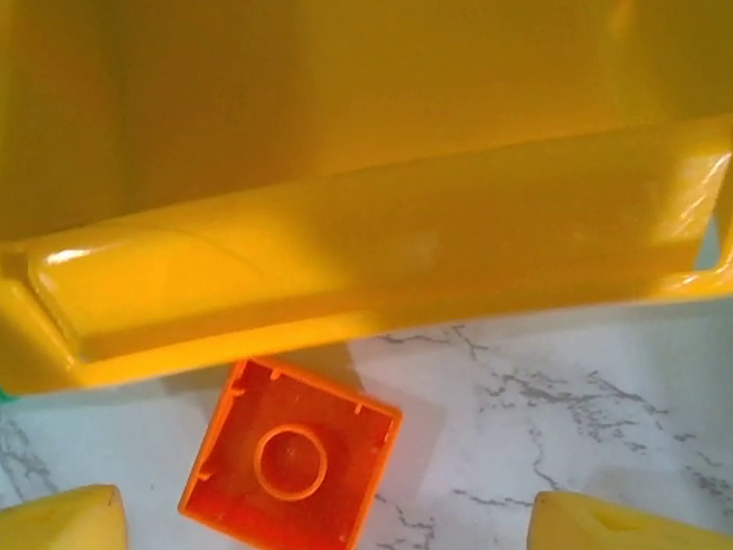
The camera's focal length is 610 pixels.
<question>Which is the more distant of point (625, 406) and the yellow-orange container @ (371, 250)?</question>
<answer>Point (625, 406) sits farther back.</answer>
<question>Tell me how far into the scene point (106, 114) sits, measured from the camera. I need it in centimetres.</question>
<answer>Depth: 11.8 cm.</answer>
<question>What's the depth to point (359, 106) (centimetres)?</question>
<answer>It's roughly 12.2 cm from the lens.</answer>
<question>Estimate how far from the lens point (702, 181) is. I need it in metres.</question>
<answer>About 0.076 m.</answer>
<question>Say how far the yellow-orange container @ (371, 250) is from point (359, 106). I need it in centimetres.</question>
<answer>That's roughly 5.2 cm.</answer>
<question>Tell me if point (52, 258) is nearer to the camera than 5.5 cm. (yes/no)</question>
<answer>no</answer>
